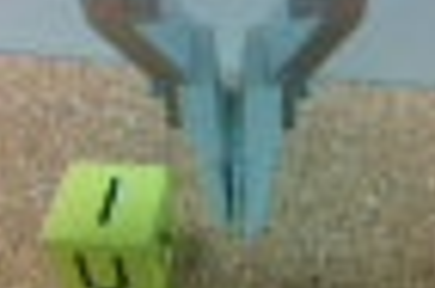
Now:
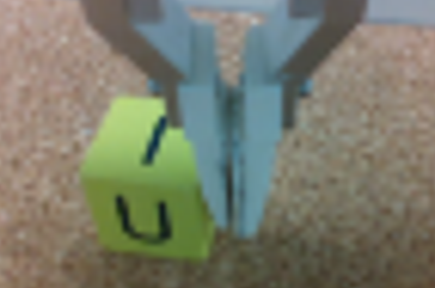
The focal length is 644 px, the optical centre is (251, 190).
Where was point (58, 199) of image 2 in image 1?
[9, 252]
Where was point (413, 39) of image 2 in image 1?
[347, 92]
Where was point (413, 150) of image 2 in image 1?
[340, 198]
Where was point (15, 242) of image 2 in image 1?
out of view
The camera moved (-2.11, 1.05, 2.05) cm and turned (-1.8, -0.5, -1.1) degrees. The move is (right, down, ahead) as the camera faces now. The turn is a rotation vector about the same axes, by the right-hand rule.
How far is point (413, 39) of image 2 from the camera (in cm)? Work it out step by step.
Same point in image 1: (347, 92)
Lens distortion: small
Corrected for the turn = (347, 92) rotated by (1.8, 0.5, 1.1) degrees = (355, 73)
Disparity in x = 355 − 413 = -58 px
Pixels from centre = 355 − 251 = 104 px
Depth = (focal length × move right − pixels from centre × move ahead) ÷ disparity = (644 × (-2.11) − 104 × 2.05) ÷ (-58) = (-1358.84 − 213.2) ÷ (-58) = -1572.04 ÷ (-58) = 27.1 cm
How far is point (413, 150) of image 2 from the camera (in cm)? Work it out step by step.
Same point in image 1: (340, 198)
Lens distortion: small
Corrected for the turn = (340, 198) rotated by (1.8, 0.5, 1.1) degrees = (346, 180)
Disparity in x = 346 − 413 = -67 px
Pixels from centre = 346 − 251 = 95 px
Depth = (focal length × move right − pixels from centre × move ahead) ÷ disparity = (644 × (-2.11) − 95 × 2.05) ÷ (-67) = (-1358.84 − 194.75) ÷ (-67) = -1553.59 ÷ (-67) = 23.2 cm
